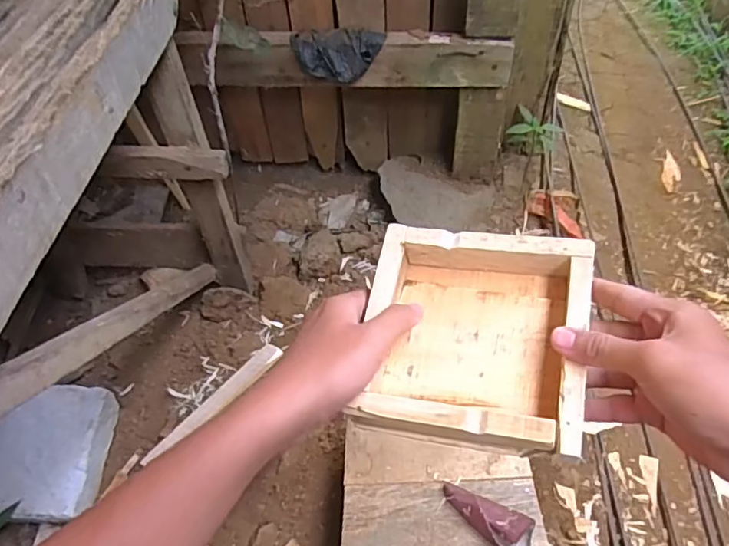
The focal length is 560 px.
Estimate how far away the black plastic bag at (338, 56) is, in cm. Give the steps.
Endpoints: (289, 40), (385, 40)
Actual span: about 18.3 cm
Span in the image = 385 - 289 = 96 px
Distance from the camera = focal length * actual span / span in the image = 560 * 18.3 / 96 = 106.8 cm
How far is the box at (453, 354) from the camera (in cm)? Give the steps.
Endpoints: (345, 409), (584, 430)
Actual span: about 17.3 cm
Span in the image = sqrt((584 - 345)^2 + (430 - 409)^2) = 240 px
Distance from the camera = focal length * actual span / span in the image = 560 * 17.3 / 240 = 40.4 cm
